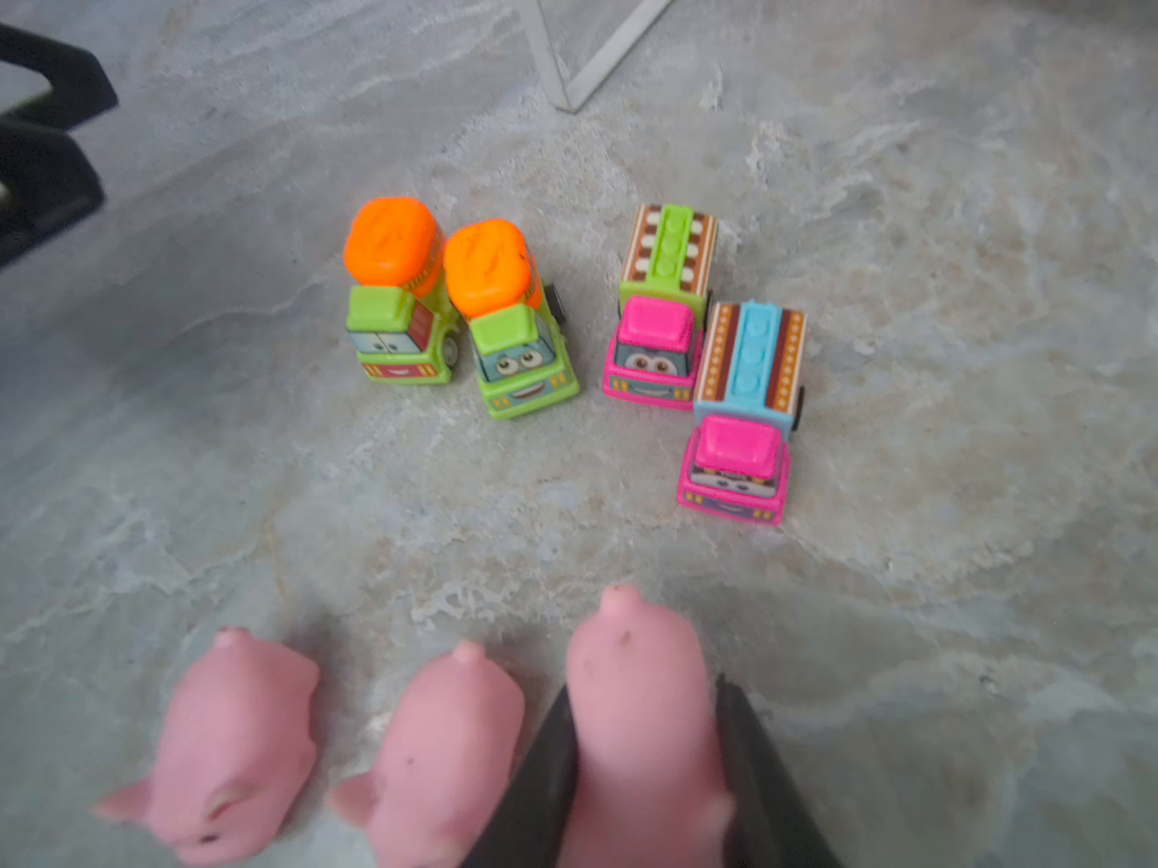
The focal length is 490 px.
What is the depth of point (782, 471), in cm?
12.9
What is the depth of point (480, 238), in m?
0.142
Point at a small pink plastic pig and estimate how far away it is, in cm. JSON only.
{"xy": [237, 751], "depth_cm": 11.4}
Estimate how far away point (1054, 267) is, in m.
0.159
